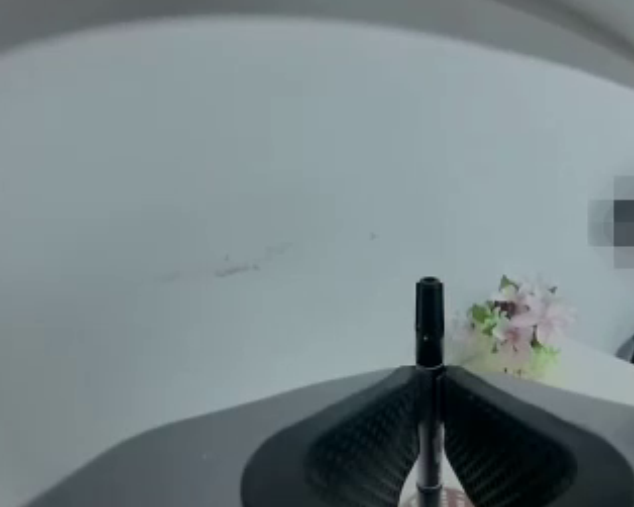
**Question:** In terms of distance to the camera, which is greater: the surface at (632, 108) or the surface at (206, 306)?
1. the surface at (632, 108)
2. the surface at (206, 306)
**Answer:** 1

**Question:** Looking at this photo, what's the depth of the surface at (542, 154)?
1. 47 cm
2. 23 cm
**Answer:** 1

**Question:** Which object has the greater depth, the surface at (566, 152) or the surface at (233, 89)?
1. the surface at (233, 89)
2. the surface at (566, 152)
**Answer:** 2

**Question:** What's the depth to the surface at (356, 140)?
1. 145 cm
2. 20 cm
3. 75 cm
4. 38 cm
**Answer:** 4

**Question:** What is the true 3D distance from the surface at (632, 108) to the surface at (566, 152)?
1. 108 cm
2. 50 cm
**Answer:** 2

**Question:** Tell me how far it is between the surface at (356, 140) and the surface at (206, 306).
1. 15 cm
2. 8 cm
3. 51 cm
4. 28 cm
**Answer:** 4

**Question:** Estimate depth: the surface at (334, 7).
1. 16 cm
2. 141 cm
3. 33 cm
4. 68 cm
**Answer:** 3

